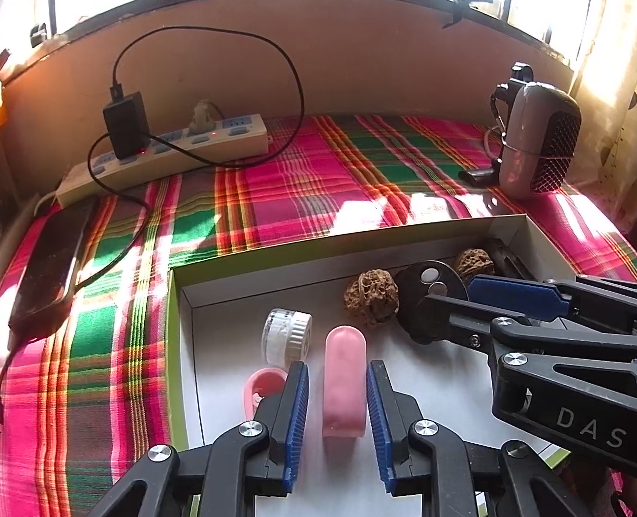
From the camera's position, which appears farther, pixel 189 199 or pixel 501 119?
pixel 501 119

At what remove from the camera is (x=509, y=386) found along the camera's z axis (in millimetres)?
62

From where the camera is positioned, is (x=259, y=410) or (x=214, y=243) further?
(x=214, y=243)

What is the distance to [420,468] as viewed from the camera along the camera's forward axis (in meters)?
0.06

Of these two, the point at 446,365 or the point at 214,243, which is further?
the point at 214,243

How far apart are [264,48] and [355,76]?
0.446ft

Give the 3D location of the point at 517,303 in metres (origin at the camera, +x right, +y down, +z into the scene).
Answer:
(0.101, 0.020, 0.129)

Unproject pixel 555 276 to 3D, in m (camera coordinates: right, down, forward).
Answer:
(0.166, 0.008, 0.166)

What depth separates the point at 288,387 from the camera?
9.6 centimetres

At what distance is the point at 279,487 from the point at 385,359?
9.8cm

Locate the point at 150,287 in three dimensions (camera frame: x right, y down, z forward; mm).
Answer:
(-112, 16, 179)

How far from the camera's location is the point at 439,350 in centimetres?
14.9

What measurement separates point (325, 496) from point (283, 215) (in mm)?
185

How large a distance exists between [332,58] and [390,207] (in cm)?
26.8

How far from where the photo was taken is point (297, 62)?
350 mm

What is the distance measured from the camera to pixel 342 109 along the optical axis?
41.5 cm

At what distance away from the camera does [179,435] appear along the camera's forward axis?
90 millimetres

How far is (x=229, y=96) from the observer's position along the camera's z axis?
35.6 centimetres

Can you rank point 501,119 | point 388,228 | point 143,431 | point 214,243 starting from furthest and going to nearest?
point 501,119 > point 214,243 > point 388,228 > point 143,431

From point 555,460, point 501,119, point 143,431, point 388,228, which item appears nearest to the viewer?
point 555,460

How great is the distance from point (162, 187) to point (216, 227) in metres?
0.11

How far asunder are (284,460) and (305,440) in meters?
0.06

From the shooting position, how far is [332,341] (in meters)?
0.13
